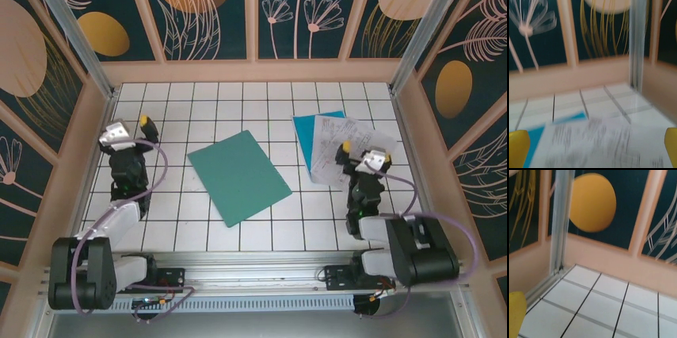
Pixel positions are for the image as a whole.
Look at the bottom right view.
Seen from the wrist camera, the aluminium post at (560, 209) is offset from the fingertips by 13.5 cm left.
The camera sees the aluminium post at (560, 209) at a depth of 50.0 cm.
